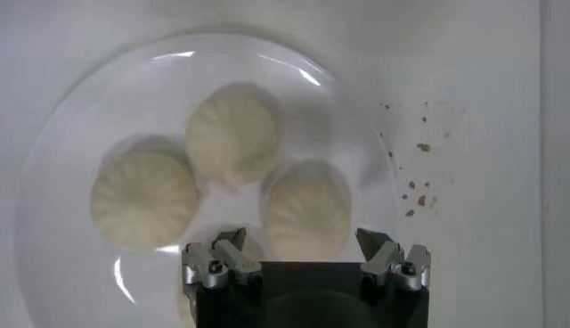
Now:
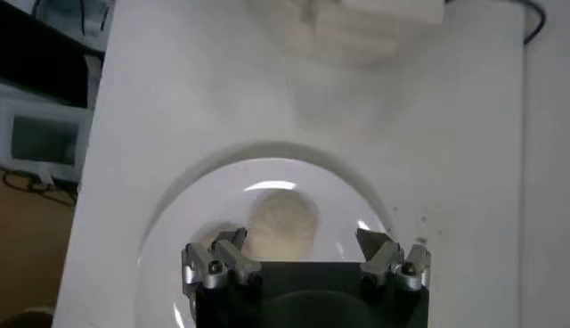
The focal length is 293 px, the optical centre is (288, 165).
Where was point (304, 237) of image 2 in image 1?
[262, 154]
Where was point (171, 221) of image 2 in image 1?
[59, 138]
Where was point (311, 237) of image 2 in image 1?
[272, 154]
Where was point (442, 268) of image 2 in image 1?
[447, 186]
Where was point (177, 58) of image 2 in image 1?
out of view
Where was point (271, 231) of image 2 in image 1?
[215, 148]
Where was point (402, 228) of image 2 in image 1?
[394, 137]
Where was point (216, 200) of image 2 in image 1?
[129, 107]
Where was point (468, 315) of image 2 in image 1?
[480, 241]
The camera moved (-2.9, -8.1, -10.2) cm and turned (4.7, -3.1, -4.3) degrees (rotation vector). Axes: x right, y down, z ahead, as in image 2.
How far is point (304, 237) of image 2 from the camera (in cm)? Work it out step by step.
Match in image 1: (262, 154)
Lens distortion: small
Without the rotation = (262, 154) rotated by (-4.7, 3.1, 4.3) degrees = (278, 177)
Parallax in y = 177 - 237 = -60 px
Pixels from centre = 177 - 165 = 12 px
Depth = (focal length × move down - pixels from centre × move ahead) / parallax = (293 × (-8.1) - 12 × (-10.2)) / (-60) = (-2373.3 - (-122.4)) / (-60) = -2250.9 / (-60) = 37.5 cm
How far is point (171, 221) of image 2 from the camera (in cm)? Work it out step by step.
Match in image 1: (59, 138)
Lens distortion: small
Without the rotation = (59, 138) rotated by (-4.7, 3.1, 4.3) degrees = (86, 147)
Parallax in x = 86 - 171 = -85 px
Pixels from centre = 86 - 288 = -202 px
Depth = (focal length × move right - pixels from centre × move ahead) / parallax = (293 × (-2.9) - (-202) × (-10.2)) / (-85) = (-849.7 - 2060.4) / (-85) = -2910.1 / (-85) = 34.2 cm
